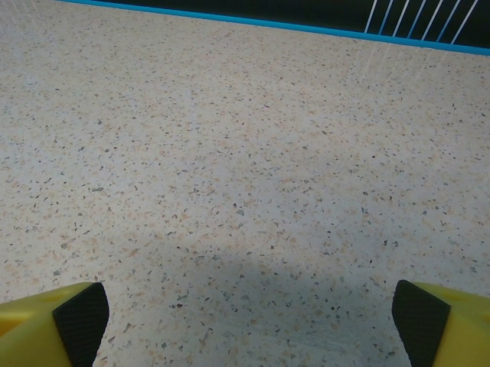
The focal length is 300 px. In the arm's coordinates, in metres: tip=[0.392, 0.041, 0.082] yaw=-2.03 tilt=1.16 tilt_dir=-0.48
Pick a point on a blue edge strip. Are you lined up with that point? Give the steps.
Blue edge strip: pixel (201, 15)
Where the gripper would land if lowered straight down: (243, 349)
Gap right in the picture ~ -0.058 m
Gap up in the picture ~ 0.403 m
Picture right, in the arm's axes = (cos(yaw), sin(yaw)) = (cos(-2.03), sin(-2.03)) = (-0.443, -0.896)
Picture up, in the arm's axes = (-sin(yaw), cos(yaw)) = (0.896, -0.443)
Move = gap right * picture right + gap up * picture up = -0.058 * (-0.443, -0.896) + 0.403 * (0.896, -0.443) = (0.387, -0.127) m
Target = tip + move = (0.392, 0.041) + (0.387, -0.127) = (0.779, -0.086) m
Length of the move = sqrt(0.387**2 + (-0.127)**2) = 0.407 m
Lined up (within 0.02 m)? 0.407 >= 0.02, so no
